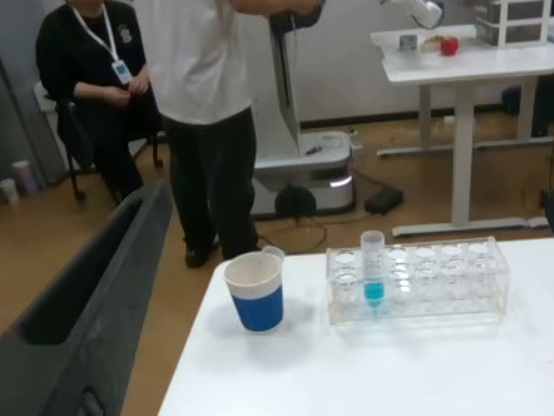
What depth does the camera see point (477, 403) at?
0.50 meters
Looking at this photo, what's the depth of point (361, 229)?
2.21 meters
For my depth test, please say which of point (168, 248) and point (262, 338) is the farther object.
point (168, 248)
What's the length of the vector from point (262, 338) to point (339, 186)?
1.71 meters
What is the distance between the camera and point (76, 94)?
2.39 meters
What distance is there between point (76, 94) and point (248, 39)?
0.90 meters
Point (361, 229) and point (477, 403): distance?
1.72 meters
